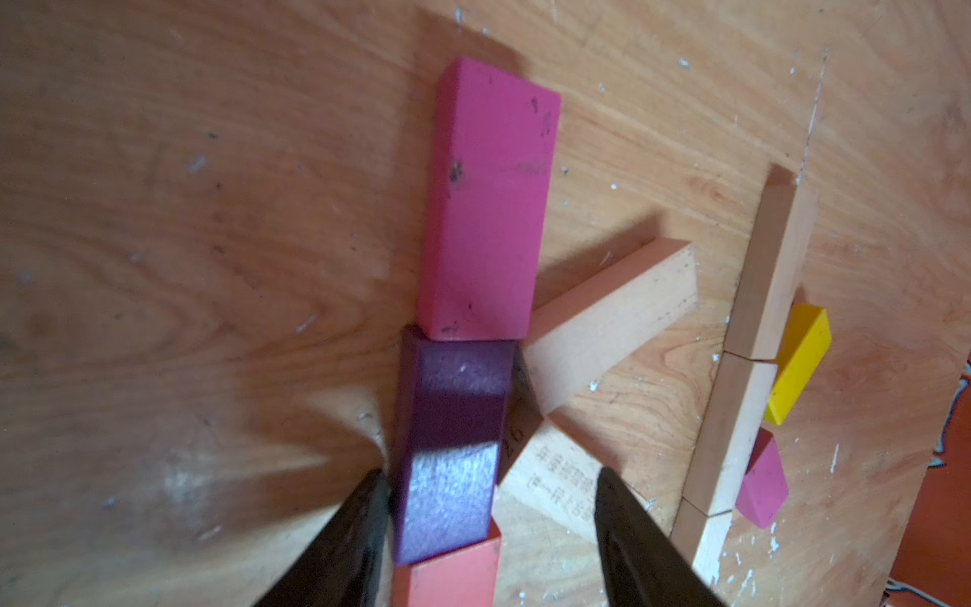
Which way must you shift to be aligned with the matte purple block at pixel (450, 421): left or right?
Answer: left
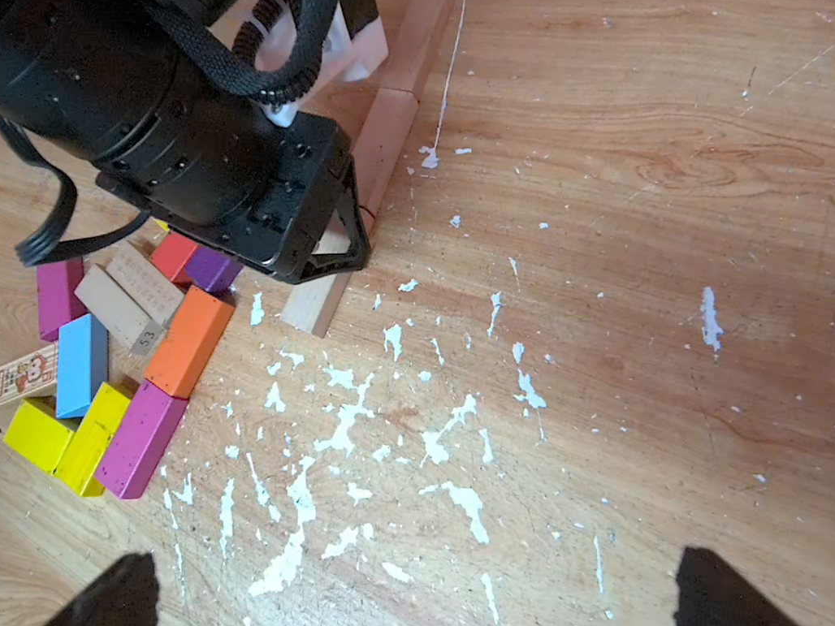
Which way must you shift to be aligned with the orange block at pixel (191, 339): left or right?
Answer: left
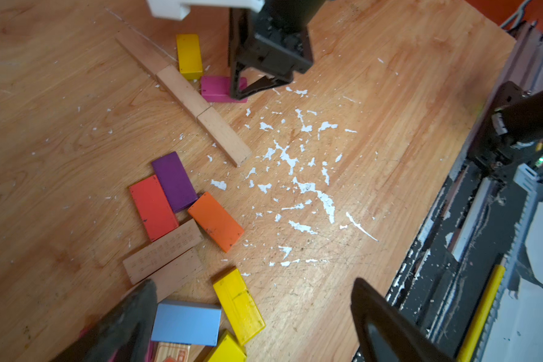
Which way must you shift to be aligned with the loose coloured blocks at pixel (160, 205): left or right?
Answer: left
